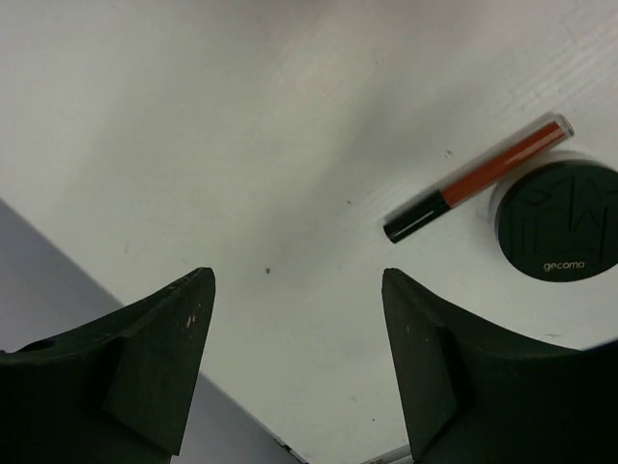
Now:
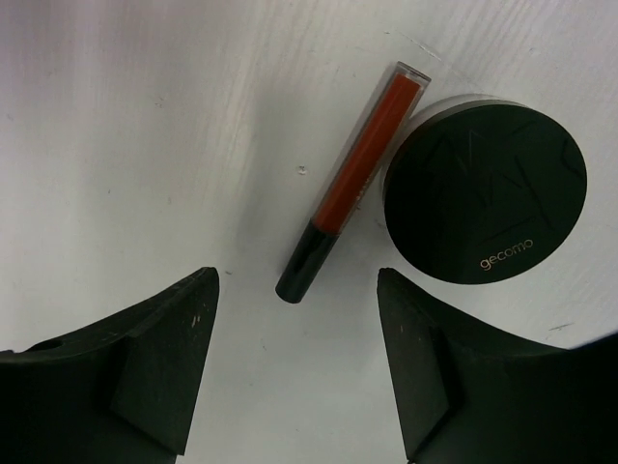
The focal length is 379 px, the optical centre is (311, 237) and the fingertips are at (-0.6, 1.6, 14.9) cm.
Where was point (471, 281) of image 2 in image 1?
[533, 275]
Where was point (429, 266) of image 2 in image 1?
[512, 254]
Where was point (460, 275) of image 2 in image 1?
[529, 268]
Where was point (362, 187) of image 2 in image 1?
[485, 184]
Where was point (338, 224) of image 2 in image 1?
[457, 202]
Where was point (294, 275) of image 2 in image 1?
[402, 222]
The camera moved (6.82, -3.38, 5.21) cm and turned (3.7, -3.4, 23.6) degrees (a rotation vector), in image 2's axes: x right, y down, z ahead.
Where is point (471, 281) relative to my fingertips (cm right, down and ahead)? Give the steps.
Same point in image 1: (533, 275)
Lens distortion: small
Without the rotation = (533, 275) rotated by (-3.7, 3.4, -23.6) degrees = (565, 200)
Shift in x = 565 - 471 = 94 px
Pixels from centre = 565 - 311 = 254 px
Depth = (focal length × move right - pixels from centre × move ahead) / shift = (379 × 6.82 - 254 × 5.21) / 94 = (2584.78 - 1323.34) / 94 = 1261.44 / 94 = 13.4 cm
Right of the camera = (x - centre x) × depth / focal length = (471 - 311) × 13.4 / 379 = 5.7 cm
Down from the camera = (y - centre y) × depth / focal length = (281 - 237) × 13.4 / 379 = 1.6 cm
From the fingertips = (right, down, depth) - fingertips = (5.7, 1.6, 13.4) - (-0.6, 1.6, 14.9) = (6.3, 0.0, -1.5) cm
Between the fingers? no
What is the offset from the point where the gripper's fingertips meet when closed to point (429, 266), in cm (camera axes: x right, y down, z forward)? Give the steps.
Same point in image 1: (512, 254)
Lens distortion: small
Without the rotation = (512, 254) rotated by (-3.7, 3.4, -23.6) degrees = (535, 190)
Shift in x = 535 - 429 = 106 px
Pixels from centre = 535 - 311 = 224 px
Depth = (focal length × move right - pixels from centre × move ahead) / shift = (379 × 6.82 - 224 × 5.21) / 106 = (2584.78 - 1167.04) / 106 = 1417.74 / 106 = 13.4 cm
Right of the camera = (x - centre x) × depth / focal length = (429 - 311) × 13.4 / 379 = 4.2 cm
Down from the camera = (y - centre y) × depth / focal length = (266 - 237) × 13.4 / 379 = 1.0 cm
From the fingertips = (right, down, depth) - fingertips = (4.2, 1.0, 13.4) - (-0.6, 1.6, 14.9) = (4.8, -0.6, -1.5) cm
Between the fingers? maybe
